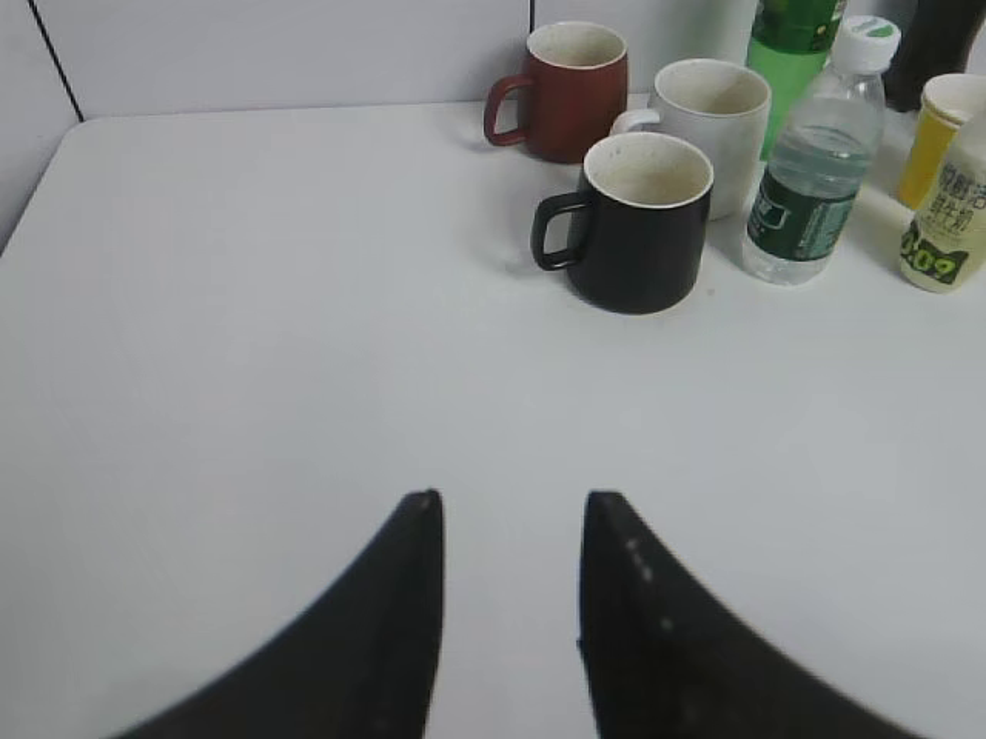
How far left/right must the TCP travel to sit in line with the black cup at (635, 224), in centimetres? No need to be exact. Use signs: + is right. 8
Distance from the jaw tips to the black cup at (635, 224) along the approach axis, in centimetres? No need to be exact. 35
